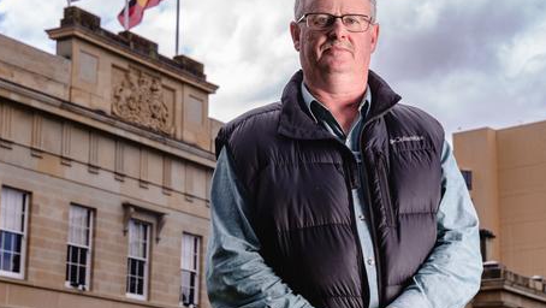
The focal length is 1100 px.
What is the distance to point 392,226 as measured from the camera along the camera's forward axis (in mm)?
3483

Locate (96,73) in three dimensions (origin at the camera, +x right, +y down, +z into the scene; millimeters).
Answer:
(-5498, -2496, 34256)

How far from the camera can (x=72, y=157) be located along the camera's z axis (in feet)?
108

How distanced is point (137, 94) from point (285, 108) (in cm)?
3263

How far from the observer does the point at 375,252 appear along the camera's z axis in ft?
11.3

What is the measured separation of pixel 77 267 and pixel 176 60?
913 centimetres

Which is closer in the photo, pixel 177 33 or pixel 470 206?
pixel 470 206

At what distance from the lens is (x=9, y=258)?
100ft

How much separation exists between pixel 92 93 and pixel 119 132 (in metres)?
1.50

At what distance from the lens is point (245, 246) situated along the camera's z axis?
3538 mm

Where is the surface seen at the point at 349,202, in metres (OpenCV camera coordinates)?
(0.24, 0.16, 3.50)

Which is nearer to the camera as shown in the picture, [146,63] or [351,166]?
[351,166]

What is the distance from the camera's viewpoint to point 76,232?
108ft

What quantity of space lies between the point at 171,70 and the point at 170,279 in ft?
23.3

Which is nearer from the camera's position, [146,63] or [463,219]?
[463,219]

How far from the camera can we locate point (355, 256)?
342 centimetres

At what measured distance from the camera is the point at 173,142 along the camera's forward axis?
36.7 meters

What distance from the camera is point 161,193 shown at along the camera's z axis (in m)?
36.7

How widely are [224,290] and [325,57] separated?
0.88 m

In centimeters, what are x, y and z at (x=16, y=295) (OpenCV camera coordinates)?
(-710, 391, 3028)

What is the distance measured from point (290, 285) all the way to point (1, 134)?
28115mm
